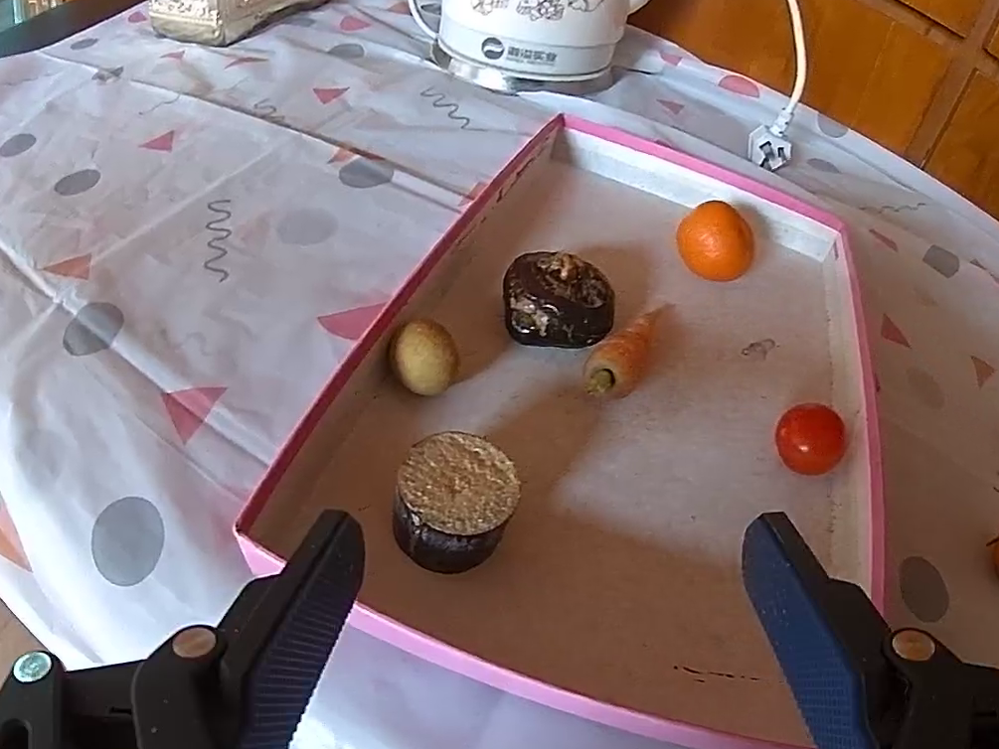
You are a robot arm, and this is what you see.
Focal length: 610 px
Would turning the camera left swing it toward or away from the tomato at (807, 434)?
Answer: Away from
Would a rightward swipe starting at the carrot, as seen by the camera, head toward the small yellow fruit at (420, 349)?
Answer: No
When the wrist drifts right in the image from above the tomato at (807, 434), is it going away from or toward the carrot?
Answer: Away from
